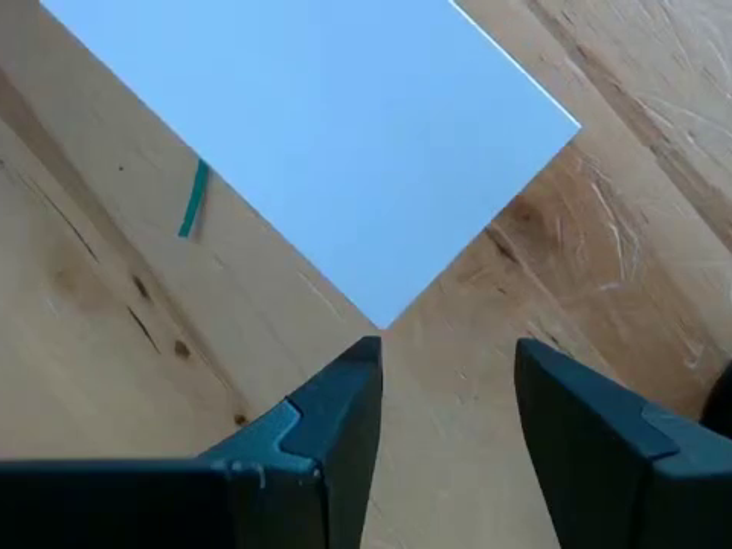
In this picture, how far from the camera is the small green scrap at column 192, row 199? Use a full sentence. Measured from the camera, the small green scrap at column 192, row 199 is 5.6 in away.
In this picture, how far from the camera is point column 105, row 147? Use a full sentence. Measured from the camera, point column 105, row 147 is 5.7 in away.
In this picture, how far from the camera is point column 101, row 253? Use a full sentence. Measured from the camera, point column 101, row 253 is 5.8 in away.
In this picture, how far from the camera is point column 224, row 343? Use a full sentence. Measured from the camera, point column 224, row 343 is 5.7 in away.
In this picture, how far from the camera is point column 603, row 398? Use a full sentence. Measured from the camera, point column 603, row 398 is 2.8 in away.
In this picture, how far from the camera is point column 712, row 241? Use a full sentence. Measured from the camera, point column 712, row 241 is 4.8 in away.
